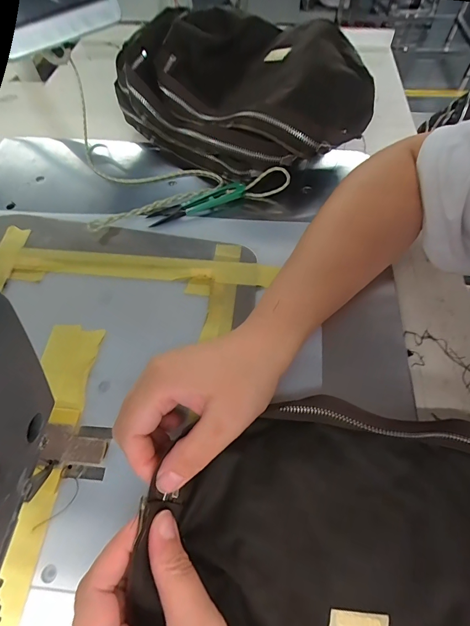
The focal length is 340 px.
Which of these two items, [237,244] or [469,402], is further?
[237,244]

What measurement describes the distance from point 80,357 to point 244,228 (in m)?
0.192

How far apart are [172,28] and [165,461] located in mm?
463

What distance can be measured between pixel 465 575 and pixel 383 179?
0.266m

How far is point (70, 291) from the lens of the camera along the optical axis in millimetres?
306

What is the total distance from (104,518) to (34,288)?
20.4cm

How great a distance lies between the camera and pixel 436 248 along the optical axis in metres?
0.282

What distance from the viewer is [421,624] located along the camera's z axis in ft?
0.604

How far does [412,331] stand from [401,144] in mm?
159

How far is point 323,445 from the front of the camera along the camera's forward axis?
229 millimetres

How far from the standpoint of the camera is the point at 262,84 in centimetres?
36.8

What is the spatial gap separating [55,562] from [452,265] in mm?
370

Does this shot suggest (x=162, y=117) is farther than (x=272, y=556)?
Yes

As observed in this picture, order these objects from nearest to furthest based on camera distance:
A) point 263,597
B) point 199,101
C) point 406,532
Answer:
point 263,597 < point 406,532 < point 199,101

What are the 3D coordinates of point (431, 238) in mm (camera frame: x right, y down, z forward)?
(158, -60, 273)

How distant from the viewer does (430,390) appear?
26.6cm

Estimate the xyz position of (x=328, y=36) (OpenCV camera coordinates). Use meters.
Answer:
(0.099, -0.293, 0.357)

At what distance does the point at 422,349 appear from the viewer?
0.929ft

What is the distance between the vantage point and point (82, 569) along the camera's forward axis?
0.209 m

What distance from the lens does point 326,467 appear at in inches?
8.69

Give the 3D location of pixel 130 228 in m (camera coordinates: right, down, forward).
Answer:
(-0.107, -0.086, 0.345)

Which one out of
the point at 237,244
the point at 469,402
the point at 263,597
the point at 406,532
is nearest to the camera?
the point at 263,597
